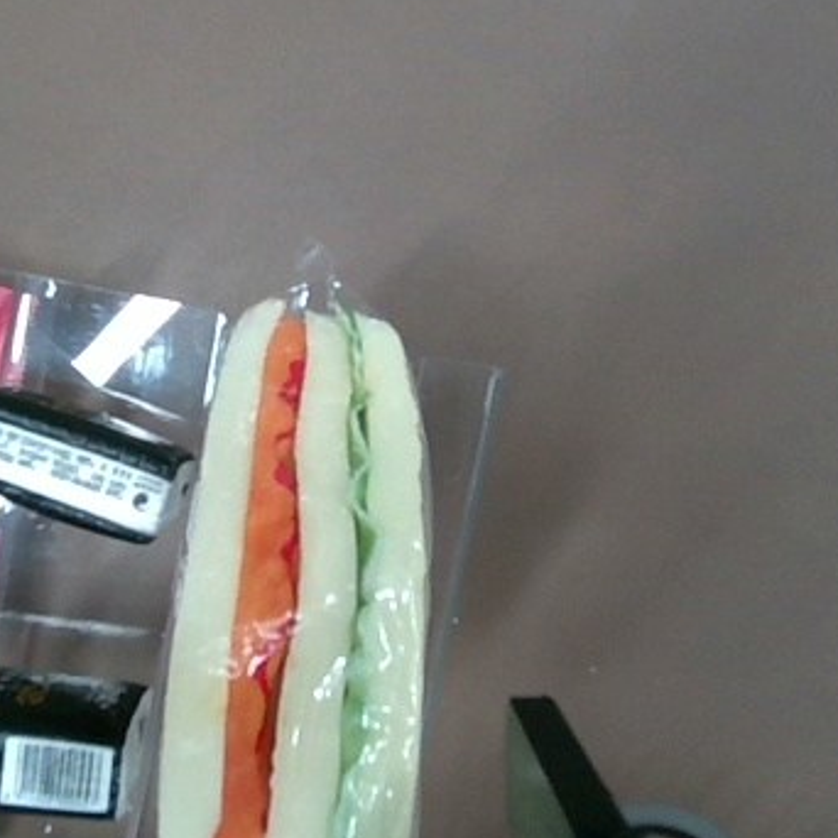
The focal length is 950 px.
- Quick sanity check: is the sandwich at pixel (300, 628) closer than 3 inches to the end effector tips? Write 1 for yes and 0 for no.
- 1
